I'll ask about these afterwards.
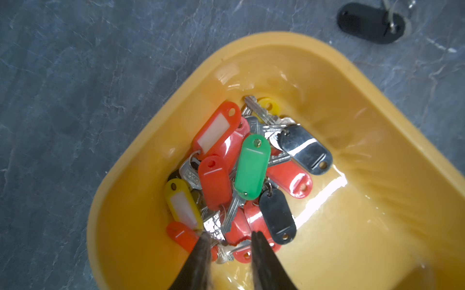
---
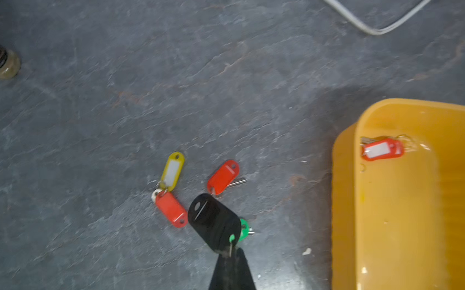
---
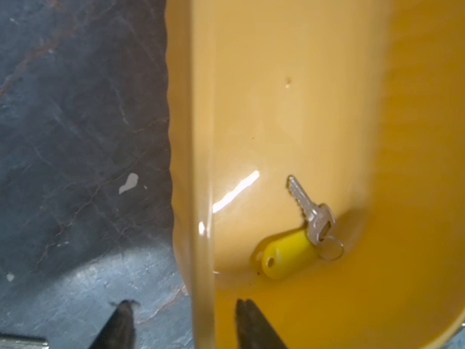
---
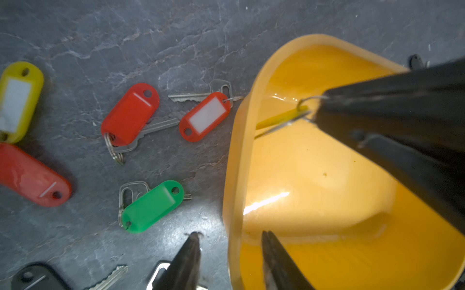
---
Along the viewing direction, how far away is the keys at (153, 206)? Somewhere near 0.125 metres.
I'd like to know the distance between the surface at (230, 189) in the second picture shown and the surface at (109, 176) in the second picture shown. It's about 0.155 metres.
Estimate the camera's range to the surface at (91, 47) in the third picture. About 0.098 metres from the camera.
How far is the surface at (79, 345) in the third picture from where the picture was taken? Roughly 0.119 metres from the viewpoint.
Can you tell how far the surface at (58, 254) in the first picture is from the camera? Maybe 0.160 metres.
